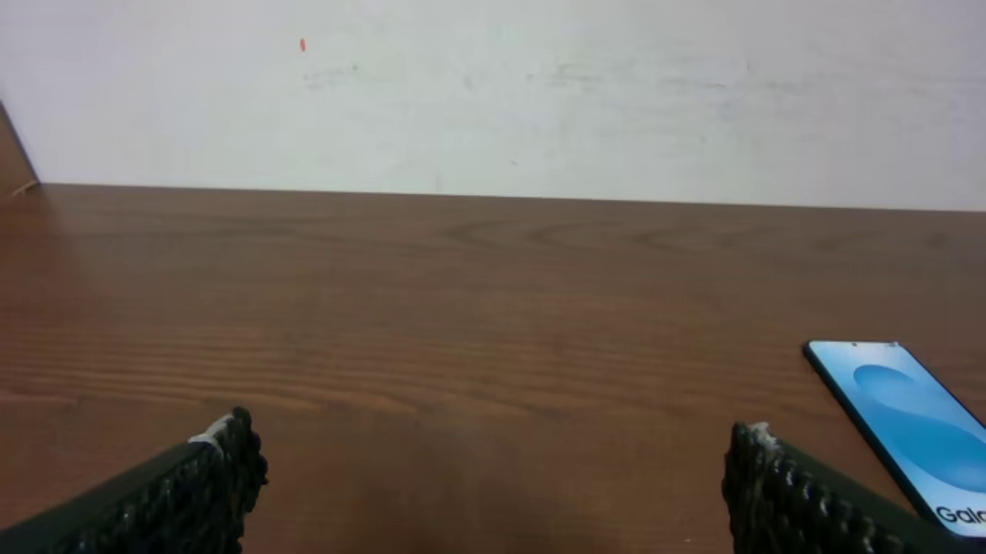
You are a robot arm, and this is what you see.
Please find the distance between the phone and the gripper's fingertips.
About 343 mm
